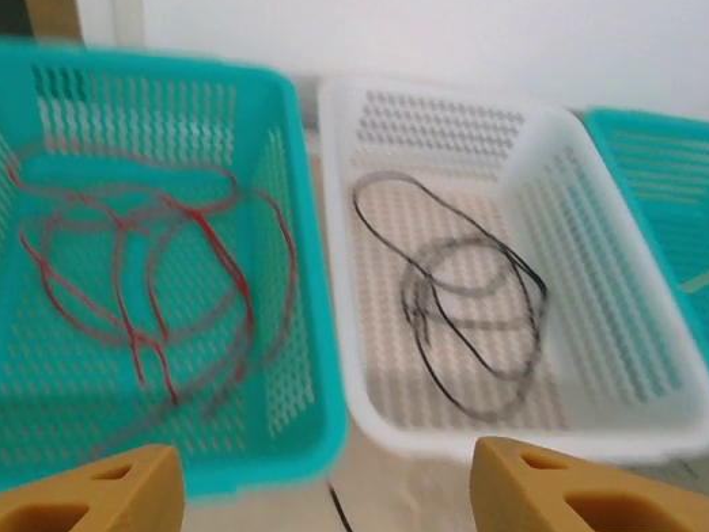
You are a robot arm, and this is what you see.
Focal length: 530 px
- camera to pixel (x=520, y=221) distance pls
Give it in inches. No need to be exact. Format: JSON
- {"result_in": 22}
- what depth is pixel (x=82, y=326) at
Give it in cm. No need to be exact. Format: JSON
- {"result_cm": 39}
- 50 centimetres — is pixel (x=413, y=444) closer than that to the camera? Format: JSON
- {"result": true}
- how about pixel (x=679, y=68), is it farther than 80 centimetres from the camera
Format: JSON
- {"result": false}
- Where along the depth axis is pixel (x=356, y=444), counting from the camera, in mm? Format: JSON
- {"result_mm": 396}
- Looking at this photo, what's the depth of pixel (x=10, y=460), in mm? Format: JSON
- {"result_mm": 324}
